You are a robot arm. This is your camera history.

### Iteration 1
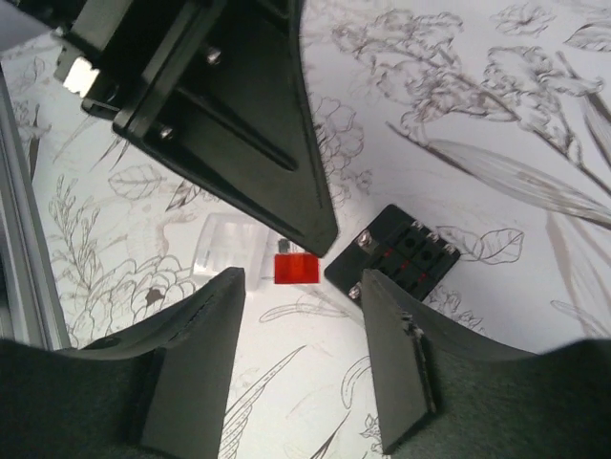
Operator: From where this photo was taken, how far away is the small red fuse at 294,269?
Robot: Looks like 154 mm.
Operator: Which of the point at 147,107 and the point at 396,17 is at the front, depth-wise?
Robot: That's the point at 147,107.
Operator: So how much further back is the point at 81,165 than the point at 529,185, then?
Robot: Just about 67 mm.
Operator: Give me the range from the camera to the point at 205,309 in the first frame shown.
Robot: The point at 205,309 in the first frame shown sits about 97 mm away.

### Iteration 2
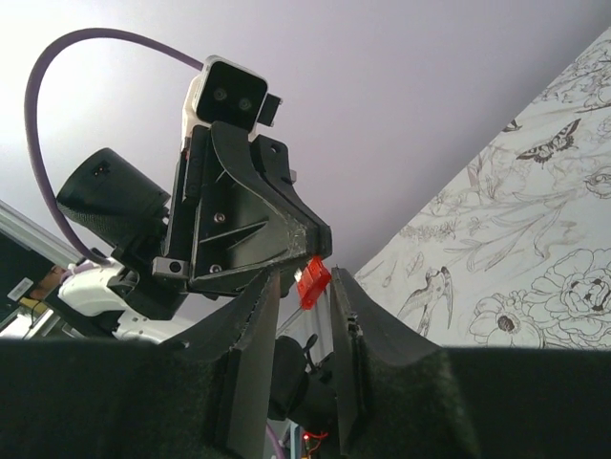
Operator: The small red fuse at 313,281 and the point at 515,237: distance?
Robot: The distance is about 413 mm.
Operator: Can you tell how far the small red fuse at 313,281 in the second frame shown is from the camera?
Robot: Somewhere near 144 mm.
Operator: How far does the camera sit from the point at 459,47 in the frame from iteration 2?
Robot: The camera is 618 mm from the point at 459,47 in the frame from iteration 2.
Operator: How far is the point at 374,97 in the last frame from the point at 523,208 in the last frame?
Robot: Looks like 308 mm.
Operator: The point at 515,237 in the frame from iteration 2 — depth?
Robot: I'd estimate 467 mm.
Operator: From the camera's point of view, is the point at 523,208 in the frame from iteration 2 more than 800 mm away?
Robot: No.
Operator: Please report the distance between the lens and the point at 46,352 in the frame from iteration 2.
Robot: That's 34 mm.
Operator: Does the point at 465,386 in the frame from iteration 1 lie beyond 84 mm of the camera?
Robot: No.
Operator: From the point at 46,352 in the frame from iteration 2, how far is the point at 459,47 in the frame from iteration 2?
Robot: Looks like 720 mm.
